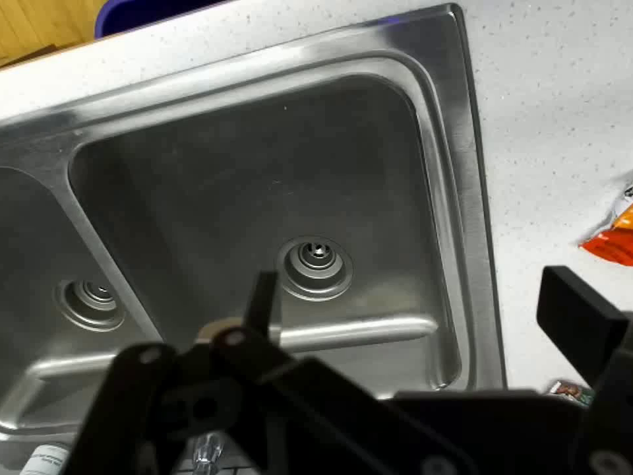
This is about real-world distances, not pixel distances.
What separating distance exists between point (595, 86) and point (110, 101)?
41.3cm

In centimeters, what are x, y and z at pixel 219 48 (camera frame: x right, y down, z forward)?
(-8.1, -15.7, 39.9)

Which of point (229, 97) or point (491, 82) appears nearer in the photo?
point (491, 82)

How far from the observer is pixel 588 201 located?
0.440 metres

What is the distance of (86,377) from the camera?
32.90 inches

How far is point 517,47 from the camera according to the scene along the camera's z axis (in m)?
0.373

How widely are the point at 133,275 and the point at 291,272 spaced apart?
233mm

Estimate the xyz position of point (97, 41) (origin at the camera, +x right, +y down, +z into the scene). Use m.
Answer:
(-0.190, -0.170, 0.415)

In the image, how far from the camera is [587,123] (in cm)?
40.0

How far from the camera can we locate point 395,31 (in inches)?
14.66

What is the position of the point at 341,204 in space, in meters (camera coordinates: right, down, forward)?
(0.032, -0.042, 0.622)

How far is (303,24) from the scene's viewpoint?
1.251 ft

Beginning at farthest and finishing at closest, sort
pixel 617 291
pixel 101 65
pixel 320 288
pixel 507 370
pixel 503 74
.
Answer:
1. pixel 320 288
2. pixel 507 370
3. pixel 617 291
4. pixel 101 65
5. pixel 503 74

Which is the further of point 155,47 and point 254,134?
point 254,134

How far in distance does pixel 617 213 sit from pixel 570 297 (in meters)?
0.349

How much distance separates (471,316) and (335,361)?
0.261 m

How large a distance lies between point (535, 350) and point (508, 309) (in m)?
0.073

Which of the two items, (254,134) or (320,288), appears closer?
(254,134)

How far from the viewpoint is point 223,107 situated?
0.434m

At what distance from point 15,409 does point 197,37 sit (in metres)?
0.777

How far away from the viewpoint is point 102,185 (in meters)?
0.545

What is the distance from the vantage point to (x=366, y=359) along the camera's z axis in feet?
2.344

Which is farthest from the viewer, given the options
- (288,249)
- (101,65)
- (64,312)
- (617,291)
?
(64,312)
